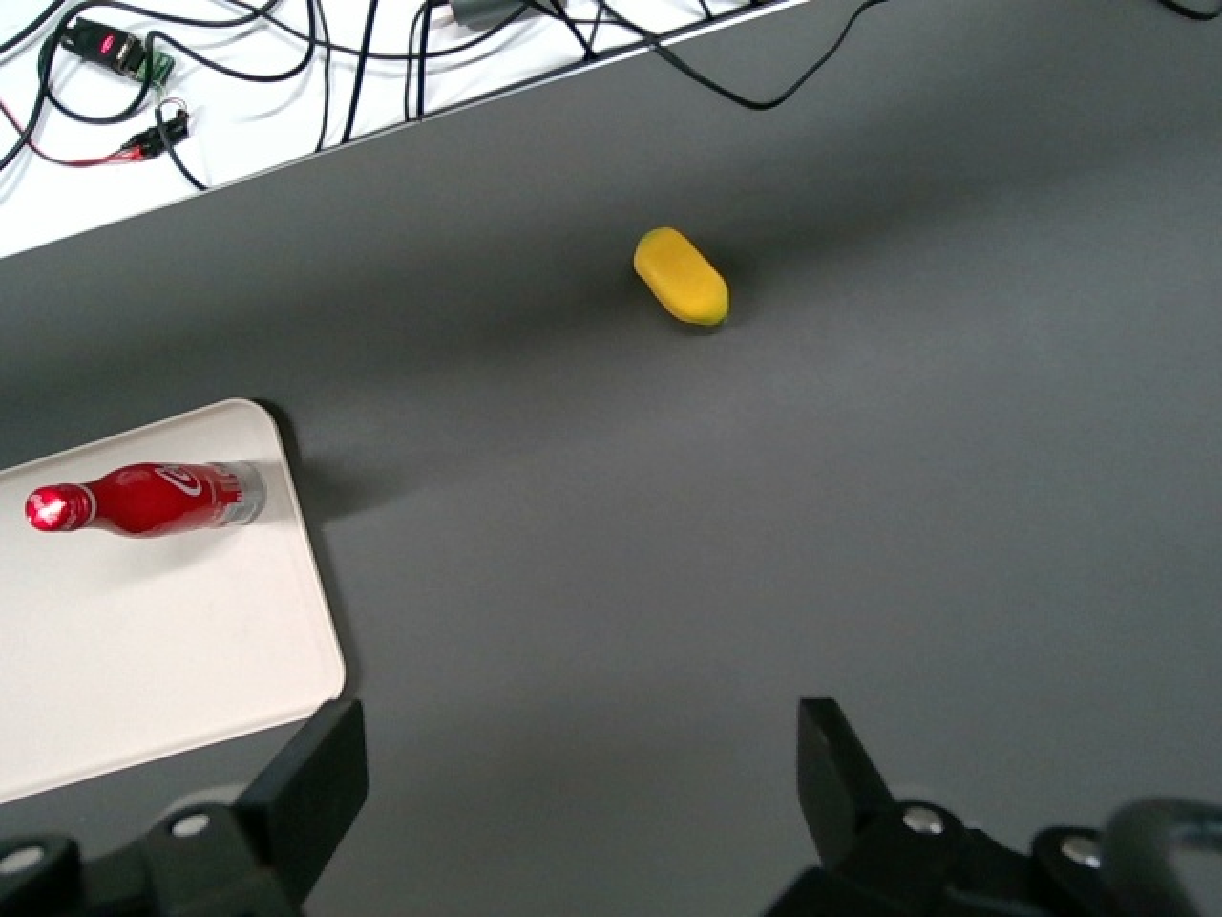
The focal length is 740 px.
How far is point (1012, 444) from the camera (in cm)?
56.9
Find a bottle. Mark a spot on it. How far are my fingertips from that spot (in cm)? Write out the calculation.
Where the fingertips would meet: at (573, 712), depth ≈ 15.5 cm
Bottle: at (142, 501), depth ≈ 47.8 cm
Ahead = object depth − fingertip depth = 47.8 − 15.5 = 32.3 cm
Right of the fingertips ≈ -30.3 cm
Down from the fingertips ≈ -2.6 cm
Distance = √(ahead² + right² + down²) = √(32.3² + (-30.3)² + (-2.6)²) = 44.4 cm
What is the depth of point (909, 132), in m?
0.575
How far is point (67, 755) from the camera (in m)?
0.613
